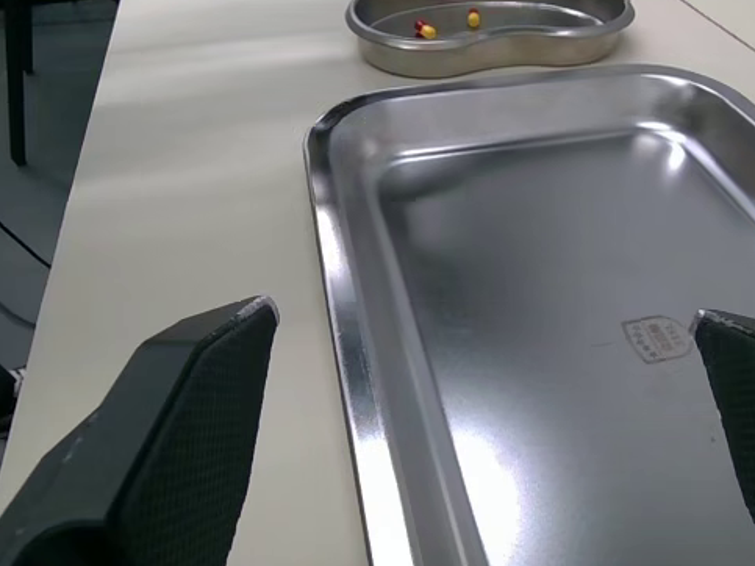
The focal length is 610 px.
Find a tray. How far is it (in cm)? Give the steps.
Pixel: (543, 10)
Edges: (353, 32), (632, 7)
Span in the image = √((632 - 353)² + (32 - 7)²) = 280 px
Real span ≈ 16.9 cm
Depth = focal length · real span / span in the image = 610 · 16.9 / 280 = 36.8 cm
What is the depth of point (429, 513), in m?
0.164
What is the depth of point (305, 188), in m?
0.272
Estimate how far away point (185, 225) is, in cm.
25.5
